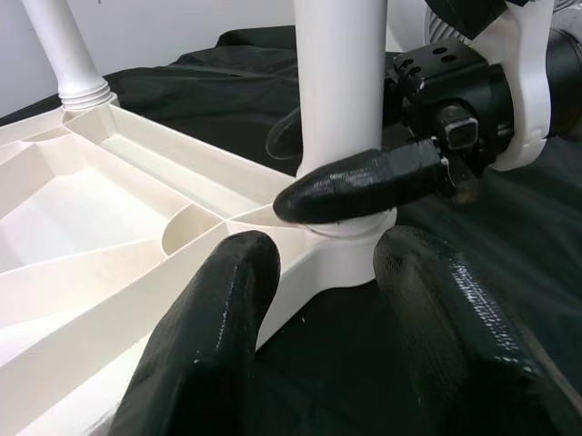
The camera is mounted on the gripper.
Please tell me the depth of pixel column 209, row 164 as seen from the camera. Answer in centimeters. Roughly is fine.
28 cm.
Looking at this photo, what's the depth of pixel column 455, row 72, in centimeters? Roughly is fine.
The camera is 14 cm from pixel column 455, row 72.
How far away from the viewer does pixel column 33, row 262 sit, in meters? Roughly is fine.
0.23 m or so.
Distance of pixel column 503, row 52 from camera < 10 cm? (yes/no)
no
